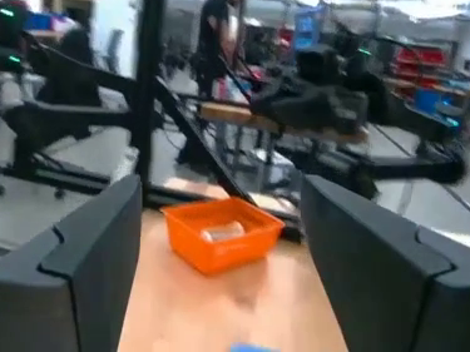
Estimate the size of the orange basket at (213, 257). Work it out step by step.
Actual size: about 17.1 cm
Edge pixels: (170, 245), (279, 219)
Size in the image = sqrt((279 - 170)^2 + (245 - 219)^2) = 112 px
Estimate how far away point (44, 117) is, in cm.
78.7
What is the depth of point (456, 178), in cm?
74.3
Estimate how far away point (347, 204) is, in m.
0.086
